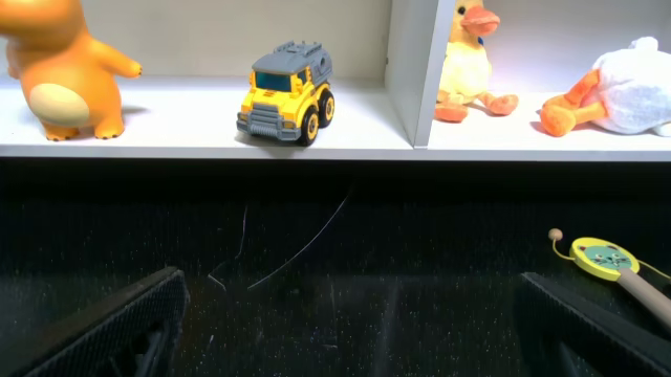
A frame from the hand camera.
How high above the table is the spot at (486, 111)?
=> 0.096m
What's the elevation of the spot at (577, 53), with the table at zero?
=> 0.142m
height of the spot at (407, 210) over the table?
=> 0.000m
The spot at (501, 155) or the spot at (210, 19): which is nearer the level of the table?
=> the spot at (501, 155)
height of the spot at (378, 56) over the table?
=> 0.122m
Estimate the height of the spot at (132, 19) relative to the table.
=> 0.162m
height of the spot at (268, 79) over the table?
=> 0.148m
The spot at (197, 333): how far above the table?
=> 0.000m
